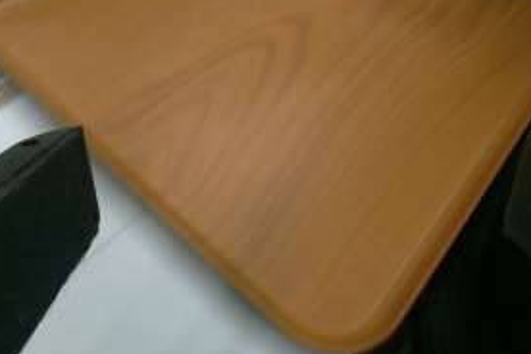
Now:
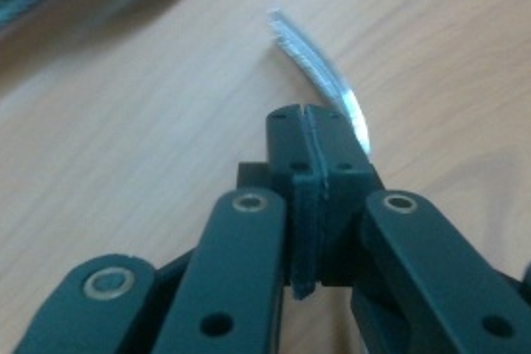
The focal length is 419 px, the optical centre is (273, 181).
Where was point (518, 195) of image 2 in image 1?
[314, 31]
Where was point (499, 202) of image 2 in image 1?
[303, 33]
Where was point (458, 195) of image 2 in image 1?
[281, 29]
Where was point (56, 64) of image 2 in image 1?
out of view
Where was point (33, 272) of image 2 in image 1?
[57, 45]
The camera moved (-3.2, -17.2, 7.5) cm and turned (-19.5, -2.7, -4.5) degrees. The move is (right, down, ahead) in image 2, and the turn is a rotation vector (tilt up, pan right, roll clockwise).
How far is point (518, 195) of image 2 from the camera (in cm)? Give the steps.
Same point in image 1: (314, 31)
Lens distortion: small
Without the rotation = (314, 31) rotated by (19.5, 2.7, 4.5) degrees = (366, -157)
Parallax in y = -157 - 195 = -352 px
Pixels from centre = -157 - 181 = -338 px
Depth = (focal length · move down - pixels from centre · move ahead) / parallax = (419 · (-17.2) - (-338) · 7.5) / (-352) = (-7206.8 - (-2535)) / (-352) = -4671.8 / (-352) = 13.3 cm
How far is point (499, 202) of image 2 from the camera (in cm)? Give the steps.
Same point in image 1: (303, 33)
Lens distortion: small
Without the rotation = (303, 33) rotated by (19.5, 2.7, 4.5) degrees = (352, -155)
Parallax in y = -155 - 202 = -357 px
Pixels from centre = -155 - 181 = -336 px
Depth = (focal length · move down - pixels from centre · move ahead) / parallax = (419 · (-17.2) - (-336) · 7.5) / (-357) = (-7206.8 - (-2520)) / (-357) = -4686.8 / (-357) = 13.1 cm
